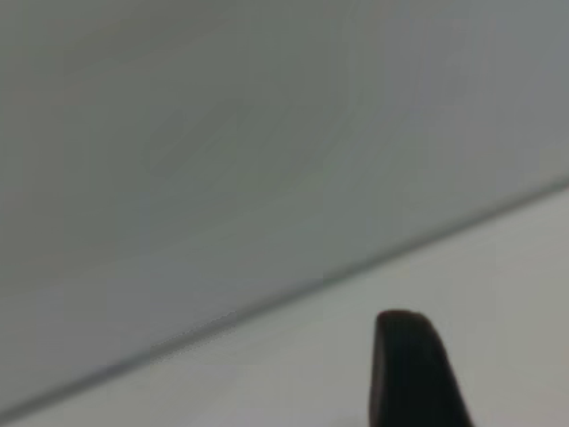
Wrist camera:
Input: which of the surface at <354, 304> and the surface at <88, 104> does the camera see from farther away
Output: The surface at <354, 304>.
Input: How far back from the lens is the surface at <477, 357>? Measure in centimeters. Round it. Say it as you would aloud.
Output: Sixty-two centimetres.
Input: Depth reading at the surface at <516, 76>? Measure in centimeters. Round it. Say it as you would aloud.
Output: Fifty-three centimetres.
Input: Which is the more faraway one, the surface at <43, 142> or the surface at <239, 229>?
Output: The surface at <239, 229>.
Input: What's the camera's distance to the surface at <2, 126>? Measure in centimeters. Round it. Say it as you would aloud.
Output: Forty centimetres.
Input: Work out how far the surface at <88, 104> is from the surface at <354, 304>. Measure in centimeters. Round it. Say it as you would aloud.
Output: Thirty-one centimetres.
